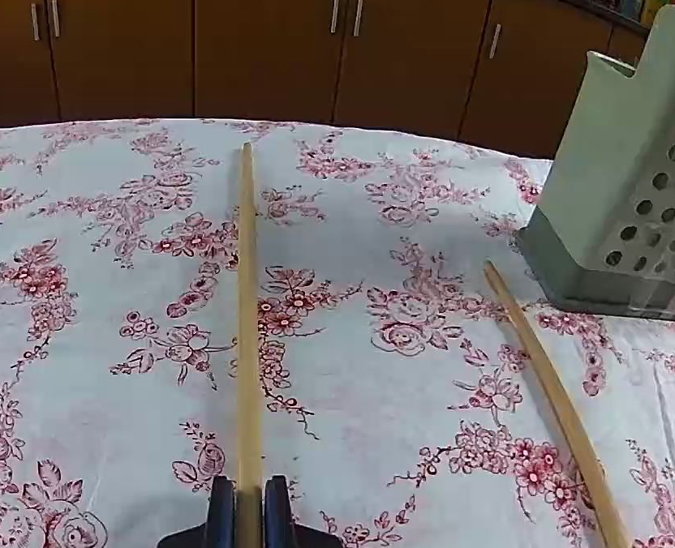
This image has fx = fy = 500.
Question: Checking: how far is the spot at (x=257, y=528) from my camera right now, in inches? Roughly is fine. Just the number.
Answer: 4

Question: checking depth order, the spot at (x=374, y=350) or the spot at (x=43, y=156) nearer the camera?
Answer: spot at (x=374, y=350)

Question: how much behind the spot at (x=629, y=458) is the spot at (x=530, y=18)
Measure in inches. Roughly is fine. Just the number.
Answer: 41

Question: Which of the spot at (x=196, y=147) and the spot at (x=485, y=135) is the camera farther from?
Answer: spot at (x=485, y=135)

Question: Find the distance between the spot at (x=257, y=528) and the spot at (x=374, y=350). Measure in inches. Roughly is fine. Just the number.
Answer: 3

